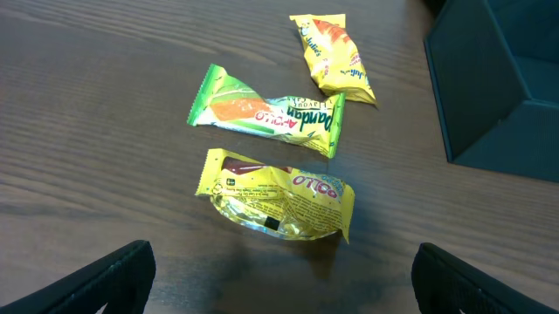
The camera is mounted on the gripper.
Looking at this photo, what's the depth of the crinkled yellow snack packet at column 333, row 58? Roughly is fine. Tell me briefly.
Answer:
Roughly 10 in.
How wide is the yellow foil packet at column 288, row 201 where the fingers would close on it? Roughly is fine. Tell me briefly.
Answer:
Around 2 in, I'd say.
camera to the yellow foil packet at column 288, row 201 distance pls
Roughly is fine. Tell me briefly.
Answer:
I'd say 7 in.
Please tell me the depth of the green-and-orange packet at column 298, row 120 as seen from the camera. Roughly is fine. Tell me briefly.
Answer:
Close to 9 in.
